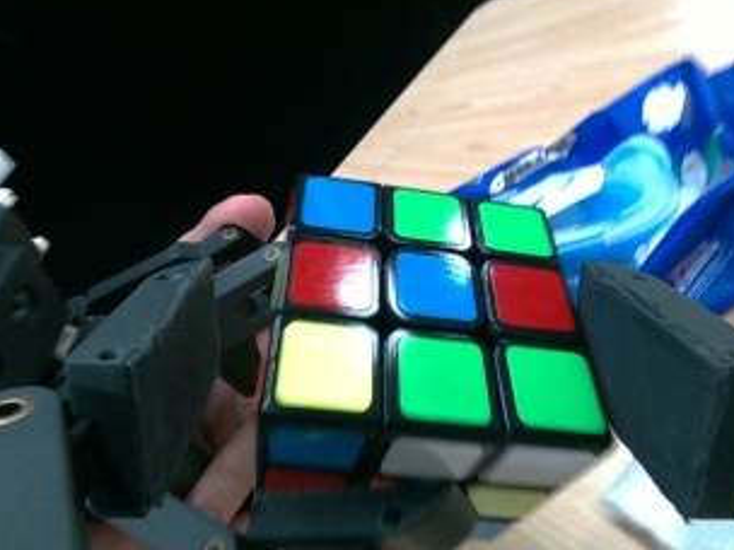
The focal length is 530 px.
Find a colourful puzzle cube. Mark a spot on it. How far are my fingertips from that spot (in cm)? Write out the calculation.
Where the fingertips would meet: pixel (392, 290), depth ≈ 11.2 cm
Colourful puzzle cube: pixel (421, 423), depth ≈ 9.2 cm
Forward = object depth - fingertip depth = 9.2 - 11.2 = -2.0 cm
Right of the fingertips ≈ 0.4 cm
Down from the fingertips ≈ 2.2 cm
Distance = √(forward² + right² + down²) = √((-2.0)² + 0.4² + 2.2²) = 3.0 cm
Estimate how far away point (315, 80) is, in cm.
112.4
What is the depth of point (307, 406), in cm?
8.9
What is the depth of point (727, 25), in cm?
31.2
